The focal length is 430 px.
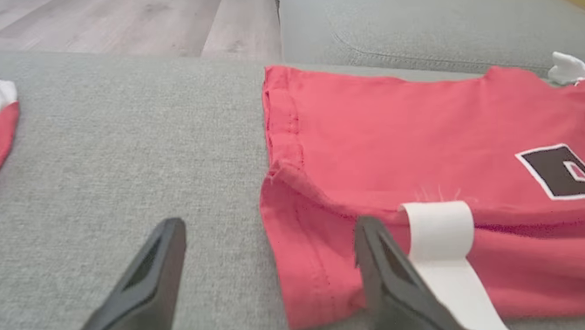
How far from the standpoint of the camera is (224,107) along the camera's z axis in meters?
0.29

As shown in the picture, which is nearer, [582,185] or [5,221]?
[5,221]

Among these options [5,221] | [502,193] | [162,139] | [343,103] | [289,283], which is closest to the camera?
[289,283]

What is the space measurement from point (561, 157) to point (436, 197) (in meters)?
0.09

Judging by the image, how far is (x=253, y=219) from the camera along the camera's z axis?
19.6cm

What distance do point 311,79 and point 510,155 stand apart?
146mm

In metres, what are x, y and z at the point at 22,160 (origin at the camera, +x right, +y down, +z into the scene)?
(-0.145, -0.003, 0.220)

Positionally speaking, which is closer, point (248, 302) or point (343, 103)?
point (248, 302)

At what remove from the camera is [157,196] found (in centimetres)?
20.3

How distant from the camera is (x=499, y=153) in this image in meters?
0.26

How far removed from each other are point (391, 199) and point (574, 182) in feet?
0.37

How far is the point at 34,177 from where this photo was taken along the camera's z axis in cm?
20.8

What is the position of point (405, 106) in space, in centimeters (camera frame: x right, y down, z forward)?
(7.8, -4.0, 30.4)

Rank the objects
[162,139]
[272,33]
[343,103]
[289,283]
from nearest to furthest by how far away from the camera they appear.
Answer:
[289,283]
[162,139]
[343,103]
[272,33]

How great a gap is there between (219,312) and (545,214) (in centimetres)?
14.2

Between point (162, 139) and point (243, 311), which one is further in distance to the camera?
point (162, 139)

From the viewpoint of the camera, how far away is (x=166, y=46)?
147.1 centimetres

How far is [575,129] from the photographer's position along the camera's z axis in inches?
10.76

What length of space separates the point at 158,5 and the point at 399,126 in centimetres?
187.0

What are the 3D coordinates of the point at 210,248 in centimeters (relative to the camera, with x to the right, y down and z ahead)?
(-3.5, 3.6, 17.9)

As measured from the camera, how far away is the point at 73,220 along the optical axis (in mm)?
185

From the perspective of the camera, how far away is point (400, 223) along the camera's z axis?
0.563 ft

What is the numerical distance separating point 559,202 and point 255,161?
154 mm
